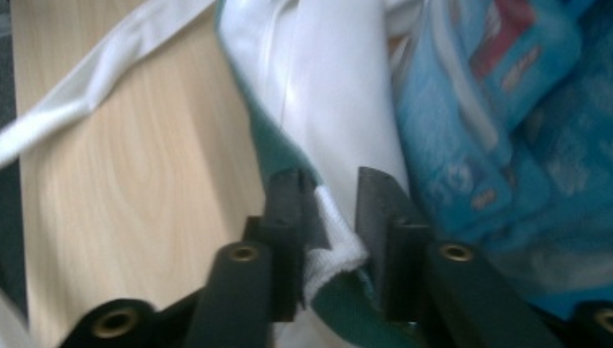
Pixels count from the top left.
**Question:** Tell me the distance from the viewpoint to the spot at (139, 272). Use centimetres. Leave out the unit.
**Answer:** 16.7

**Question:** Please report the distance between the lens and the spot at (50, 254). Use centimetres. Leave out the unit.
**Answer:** 16.9

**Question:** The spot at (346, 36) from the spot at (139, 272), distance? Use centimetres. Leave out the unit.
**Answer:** 15.9

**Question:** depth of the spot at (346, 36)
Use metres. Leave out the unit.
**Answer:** 0.187

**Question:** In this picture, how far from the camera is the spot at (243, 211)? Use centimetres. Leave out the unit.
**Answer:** 18.0

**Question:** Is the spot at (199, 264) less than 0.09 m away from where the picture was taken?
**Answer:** No

